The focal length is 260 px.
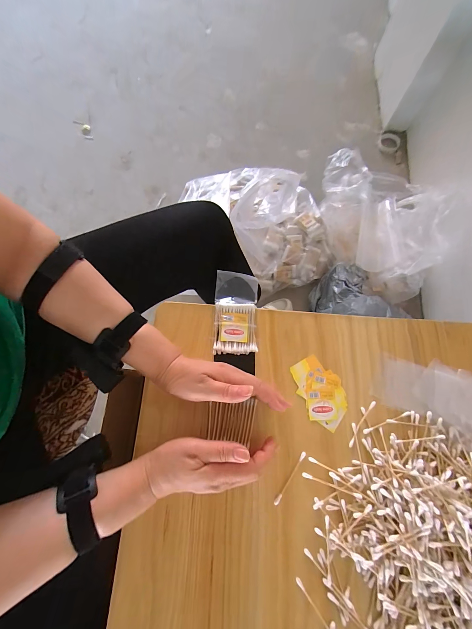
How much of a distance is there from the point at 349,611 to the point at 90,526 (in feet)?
1.026

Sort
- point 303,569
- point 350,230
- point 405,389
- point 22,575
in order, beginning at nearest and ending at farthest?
point 22,575 → point 303,569 → point 405,389 → point 350,230

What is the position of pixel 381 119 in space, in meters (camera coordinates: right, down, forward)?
(0.730, -0.975, 1.309)

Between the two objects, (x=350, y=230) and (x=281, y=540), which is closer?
(x=281, y=540)

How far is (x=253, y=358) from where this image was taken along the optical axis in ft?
1.278

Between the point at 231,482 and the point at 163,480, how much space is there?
7.4 centimetres

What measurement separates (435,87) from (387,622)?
62.48 inches

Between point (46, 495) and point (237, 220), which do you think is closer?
point (46, 495)

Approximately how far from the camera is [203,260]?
0.544 meters

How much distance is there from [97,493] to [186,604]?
186mm

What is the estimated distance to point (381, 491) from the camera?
0.320 metres

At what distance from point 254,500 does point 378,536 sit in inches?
5.98

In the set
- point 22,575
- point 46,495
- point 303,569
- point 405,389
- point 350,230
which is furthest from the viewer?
point 350,230

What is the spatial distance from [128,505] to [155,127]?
4.716ft

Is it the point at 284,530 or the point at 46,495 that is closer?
the point at 46,495

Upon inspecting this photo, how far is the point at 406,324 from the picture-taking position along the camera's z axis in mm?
404

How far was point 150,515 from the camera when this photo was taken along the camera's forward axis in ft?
1.109

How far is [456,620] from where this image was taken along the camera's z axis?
29.0 centimetres

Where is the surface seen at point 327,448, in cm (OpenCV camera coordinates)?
(12.5, 18.3, 35.7)

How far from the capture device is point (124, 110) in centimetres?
123.0

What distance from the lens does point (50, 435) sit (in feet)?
1.397

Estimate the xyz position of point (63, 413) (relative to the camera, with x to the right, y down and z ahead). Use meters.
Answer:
(-0.290, 0.166, 0.439)

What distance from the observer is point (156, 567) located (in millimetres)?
318
